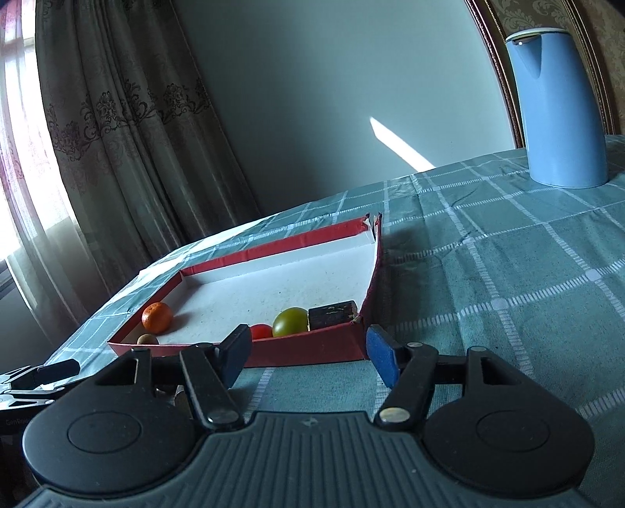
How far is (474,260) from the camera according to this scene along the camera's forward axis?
23.8 centimetres

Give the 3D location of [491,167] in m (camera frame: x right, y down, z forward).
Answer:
(0.352, -0.180, 0.464)

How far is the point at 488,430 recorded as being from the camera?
0.148 ft

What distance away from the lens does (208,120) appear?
129.4cm

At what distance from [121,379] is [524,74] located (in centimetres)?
50.9

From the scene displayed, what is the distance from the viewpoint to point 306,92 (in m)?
1.074

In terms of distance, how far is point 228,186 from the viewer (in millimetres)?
1393

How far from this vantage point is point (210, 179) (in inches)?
50.66

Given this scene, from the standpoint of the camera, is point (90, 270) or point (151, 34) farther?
point (151, 34)

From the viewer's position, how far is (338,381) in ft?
0.609

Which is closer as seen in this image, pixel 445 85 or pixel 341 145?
pixel 445 85

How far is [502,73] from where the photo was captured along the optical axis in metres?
0.613

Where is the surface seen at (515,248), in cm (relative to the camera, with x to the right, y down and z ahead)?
(19.4, -1.1, 22.5)

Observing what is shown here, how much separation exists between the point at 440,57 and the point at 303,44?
0.551 metres

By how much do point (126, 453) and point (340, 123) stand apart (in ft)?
3.959

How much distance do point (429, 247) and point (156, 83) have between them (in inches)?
54.56
